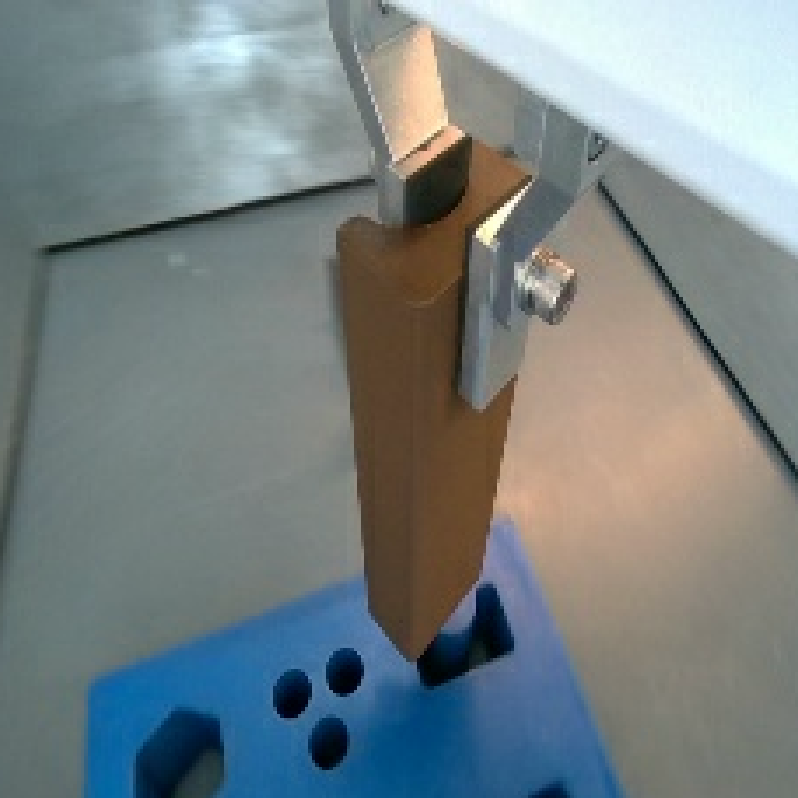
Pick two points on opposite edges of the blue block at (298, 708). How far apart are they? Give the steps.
Actual size ≈ 24.0 cm
Edges: (89, 708), (586, 708)
Apparent size = 586 - 89 = 497 px
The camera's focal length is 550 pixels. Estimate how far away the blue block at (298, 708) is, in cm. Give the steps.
Distance from the camera = focal length · actual size / apparent size = 550 · 24.0 / 497 = 26.6 cm
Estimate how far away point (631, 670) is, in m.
0.323
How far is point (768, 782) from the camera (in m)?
0.293
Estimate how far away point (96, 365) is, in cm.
44.3
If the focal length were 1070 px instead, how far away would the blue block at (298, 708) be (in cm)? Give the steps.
Distance from the camera = focal length · actual size / apparent size = 1070 · 24.0 / 497 = 51.7 cm
